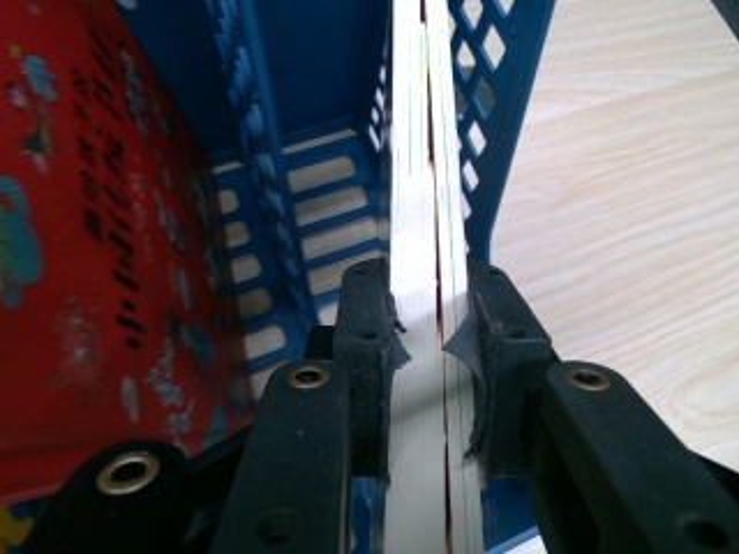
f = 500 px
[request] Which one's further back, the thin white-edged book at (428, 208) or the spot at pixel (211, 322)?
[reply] The spot at pixel (211, 322).
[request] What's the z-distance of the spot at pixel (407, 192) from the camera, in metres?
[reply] About 0.122 metres.
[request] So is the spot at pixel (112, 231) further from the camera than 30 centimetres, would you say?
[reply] No.
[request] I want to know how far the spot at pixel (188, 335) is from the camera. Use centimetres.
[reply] About 19.5 centimetres.
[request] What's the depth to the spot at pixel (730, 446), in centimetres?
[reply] About 31.5 centimetres.
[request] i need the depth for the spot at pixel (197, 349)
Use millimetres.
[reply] About 204 millimetres.
